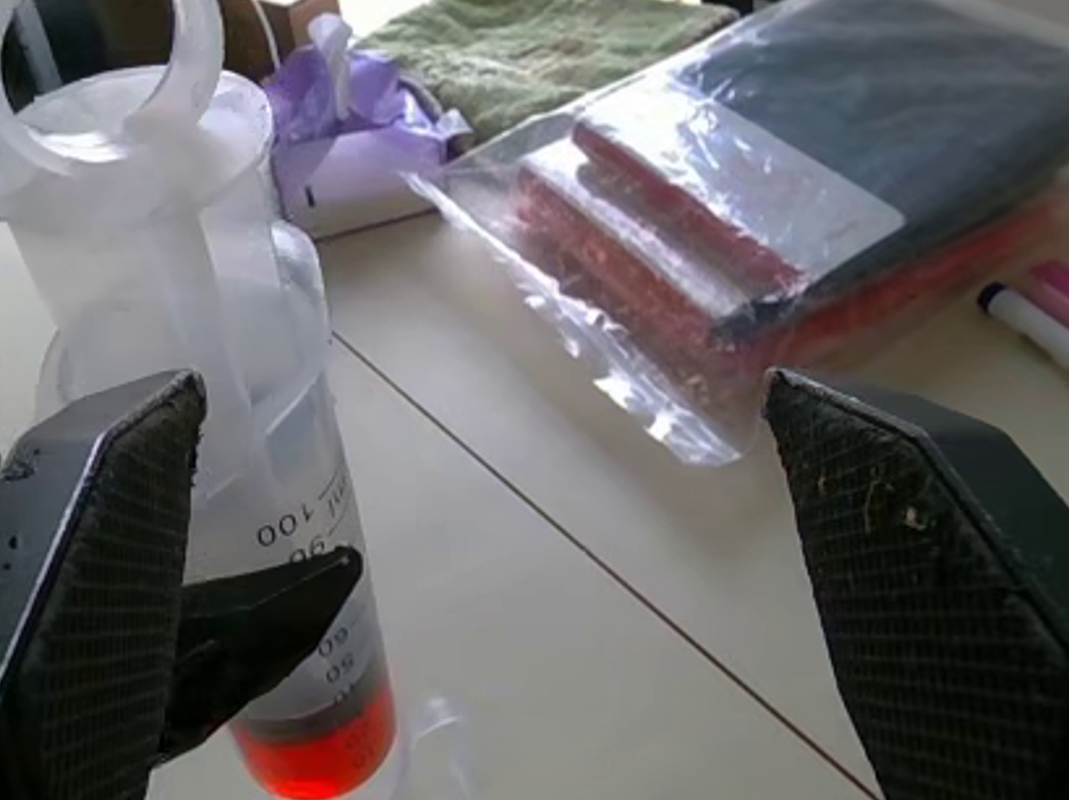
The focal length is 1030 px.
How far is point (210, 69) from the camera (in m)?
0.13
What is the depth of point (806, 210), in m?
0.41
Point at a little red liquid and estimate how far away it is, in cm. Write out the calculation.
Pixel: (325, 762)
Edges: (252, 772), (395, 720)
Span in pixels = sqrt((395 - 252)**2 + (772 - 720)**2) = 152 px
Actual span ~ 3.1 cm
Distance = focal length * actual span / span in pixels = 1030 * 3.1 / 152 = 21.0 cm
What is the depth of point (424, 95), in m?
0.61
